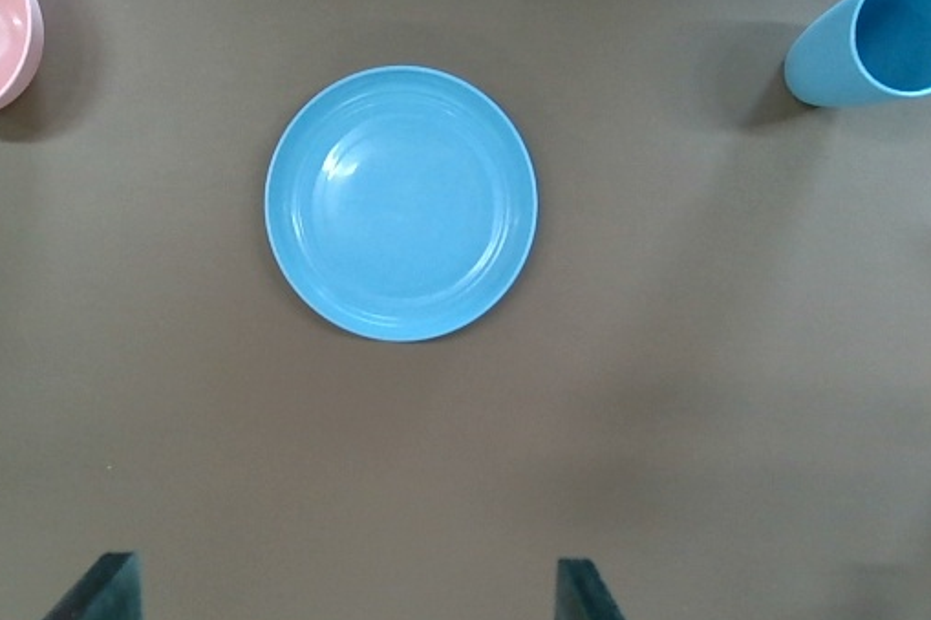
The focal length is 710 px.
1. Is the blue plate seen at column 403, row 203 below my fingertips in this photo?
No.
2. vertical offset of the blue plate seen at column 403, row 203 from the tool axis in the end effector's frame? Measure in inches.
You'd move 4.0 inches up.
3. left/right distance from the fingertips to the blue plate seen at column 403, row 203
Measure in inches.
Close to 0.6 inches right.
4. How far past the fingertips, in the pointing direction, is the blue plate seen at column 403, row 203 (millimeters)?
387 millimeters or so.
